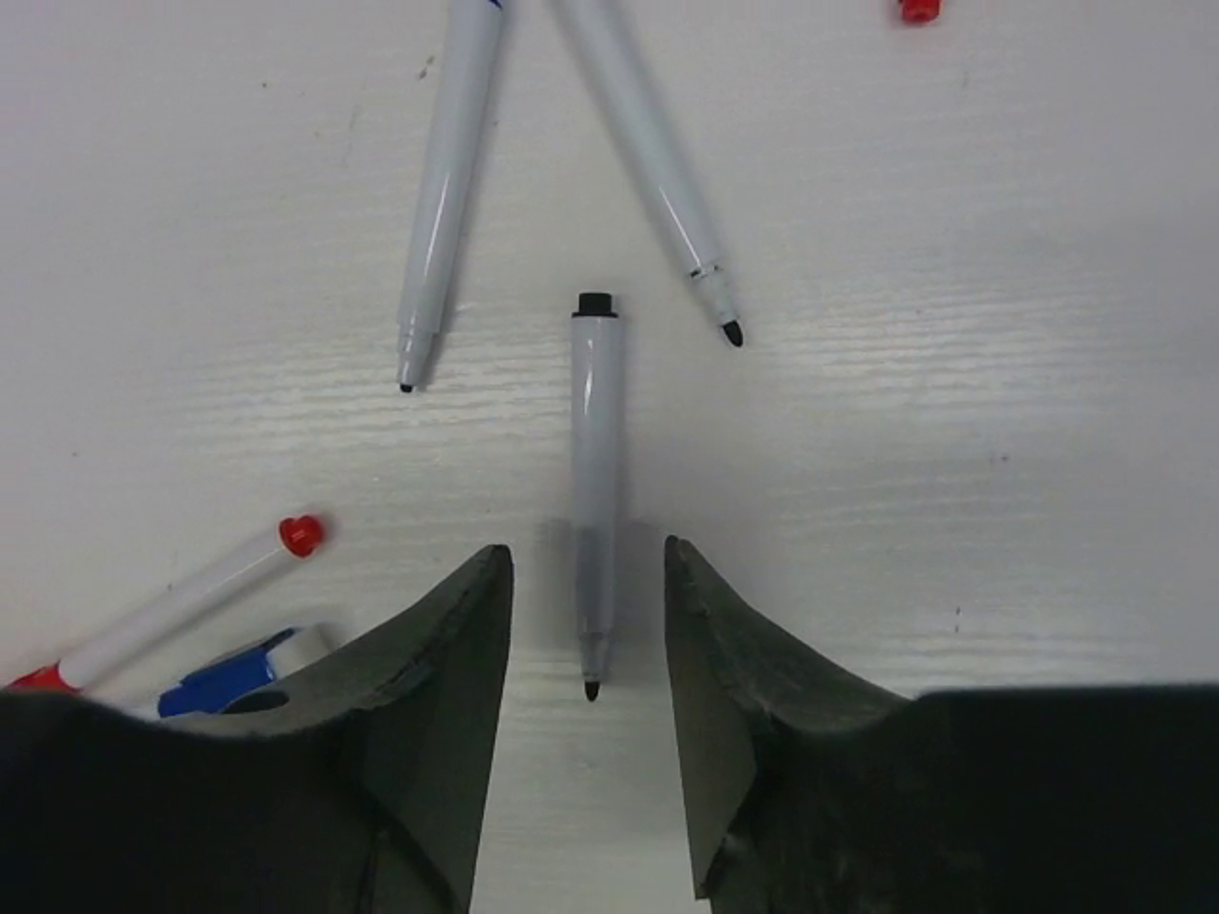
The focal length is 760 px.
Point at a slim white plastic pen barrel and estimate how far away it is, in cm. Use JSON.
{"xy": [599, 61], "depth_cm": 15.2}
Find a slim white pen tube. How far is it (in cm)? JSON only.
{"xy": [595, 324], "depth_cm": 15.6}
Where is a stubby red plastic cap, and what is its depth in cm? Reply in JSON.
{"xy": [301, 534], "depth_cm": 16.6}
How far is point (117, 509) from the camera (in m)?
0.176
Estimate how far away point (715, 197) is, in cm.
15.4
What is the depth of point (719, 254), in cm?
15.4
